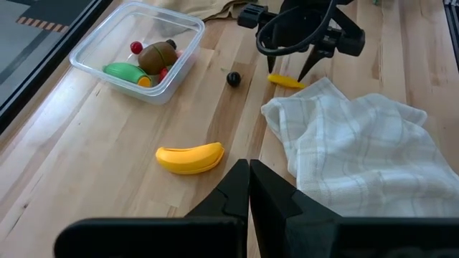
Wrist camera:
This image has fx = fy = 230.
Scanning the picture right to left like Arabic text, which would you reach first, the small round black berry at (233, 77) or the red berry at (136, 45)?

The small round black berry

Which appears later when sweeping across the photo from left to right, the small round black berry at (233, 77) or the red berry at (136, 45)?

The small round black berry

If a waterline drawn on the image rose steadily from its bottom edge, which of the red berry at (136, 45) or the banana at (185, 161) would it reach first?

The banana

